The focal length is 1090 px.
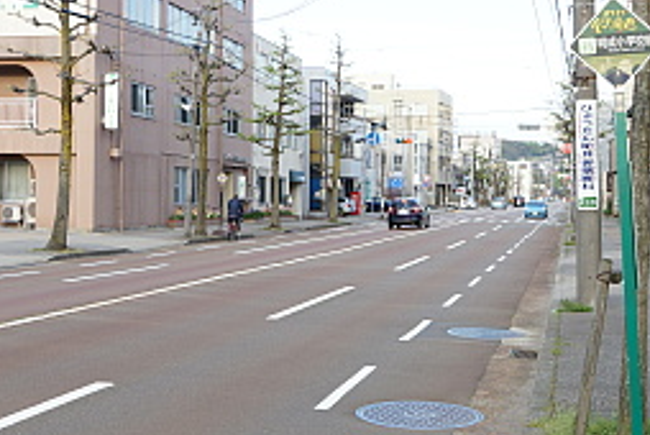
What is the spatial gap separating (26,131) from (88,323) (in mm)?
29630

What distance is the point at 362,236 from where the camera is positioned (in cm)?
4544

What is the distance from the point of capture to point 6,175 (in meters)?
44.6

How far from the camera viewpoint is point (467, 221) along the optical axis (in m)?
73.0

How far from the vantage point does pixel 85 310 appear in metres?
16.1

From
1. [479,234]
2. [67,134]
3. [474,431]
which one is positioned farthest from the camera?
[479,234]

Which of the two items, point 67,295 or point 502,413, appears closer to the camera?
point 502,413

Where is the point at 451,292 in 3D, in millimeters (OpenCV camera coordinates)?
(2409, 1428, 20502)

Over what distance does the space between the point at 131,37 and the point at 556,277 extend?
26092 millimetres

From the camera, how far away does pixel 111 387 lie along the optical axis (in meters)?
10.0

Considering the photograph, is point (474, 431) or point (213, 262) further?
point (213, 262)

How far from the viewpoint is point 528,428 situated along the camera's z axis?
8405 mm

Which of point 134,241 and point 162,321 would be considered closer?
point 162,321

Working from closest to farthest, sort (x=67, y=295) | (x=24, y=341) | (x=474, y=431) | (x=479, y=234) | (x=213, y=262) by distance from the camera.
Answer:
(x=474, y=431), (x=24, y=341), (x=67, y=295), (x=213, y=262), (x=479, y=234)

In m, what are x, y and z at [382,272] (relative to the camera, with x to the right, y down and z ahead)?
(1.34, 1.26, 24.89)

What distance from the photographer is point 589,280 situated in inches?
632

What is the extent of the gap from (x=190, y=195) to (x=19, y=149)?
27.9 ft

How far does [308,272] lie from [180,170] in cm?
2915

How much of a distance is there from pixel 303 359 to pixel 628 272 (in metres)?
6.17

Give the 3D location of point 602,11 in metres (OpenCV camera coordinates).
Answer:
(1.82, -1.35, 6.96)

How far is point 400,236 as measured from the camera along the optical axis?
4533cm

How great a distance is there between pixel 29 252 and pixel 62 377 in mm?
20518

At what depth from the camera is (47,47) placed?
4235 cm
